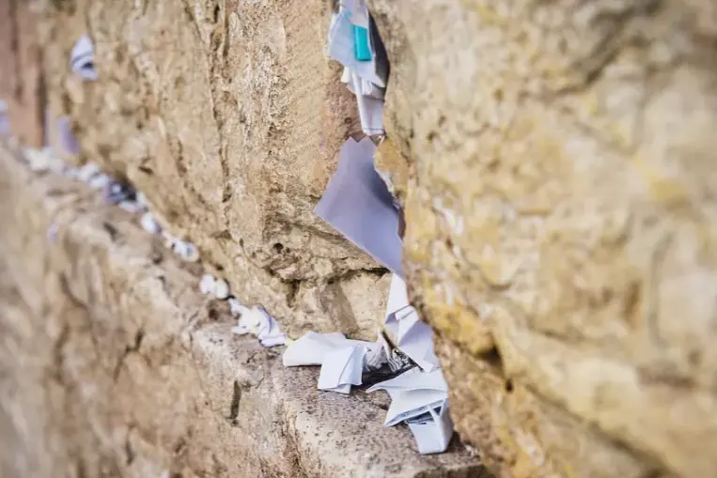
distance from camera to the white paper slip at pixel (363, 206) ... 574 mm
